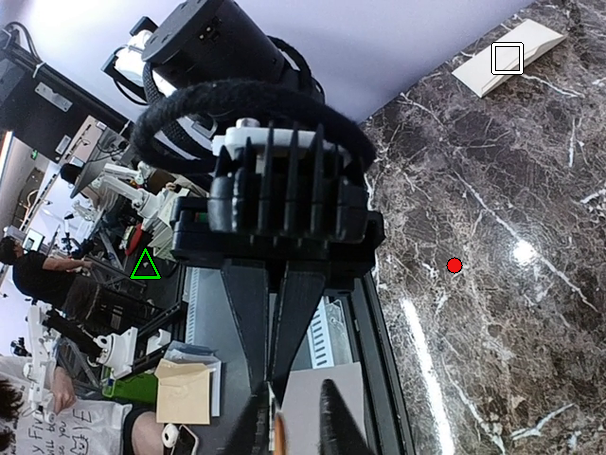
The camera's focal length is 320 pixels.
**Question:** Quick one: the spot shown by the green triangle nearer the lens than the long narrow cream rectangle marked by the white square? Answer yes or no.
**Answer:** No

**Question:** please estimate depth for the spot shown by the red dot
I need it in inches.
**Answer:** Roughly 14.8 inches from the viewpoint.

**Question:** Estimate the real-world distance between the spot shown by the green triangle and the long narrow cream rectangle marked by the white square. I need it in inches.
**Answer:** roughly 148.7 inches

